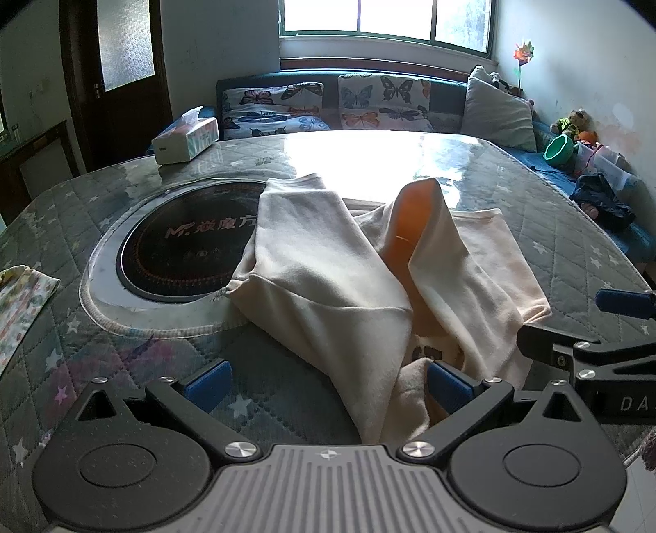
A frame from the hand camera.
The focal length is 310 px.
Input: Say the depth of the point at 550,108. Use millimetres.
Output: 1616 mm
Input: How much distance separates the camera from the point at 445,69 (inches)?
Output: 76.5 in
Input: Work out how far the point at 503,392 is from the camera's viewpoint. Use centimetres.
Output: 7.9 cm
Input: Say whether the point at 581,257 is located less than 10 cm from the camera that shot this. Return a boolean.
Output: false
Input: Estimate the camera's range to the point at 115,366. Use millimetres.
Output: 190 mm
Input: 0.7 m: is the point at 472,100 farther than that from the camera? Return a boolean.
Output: true
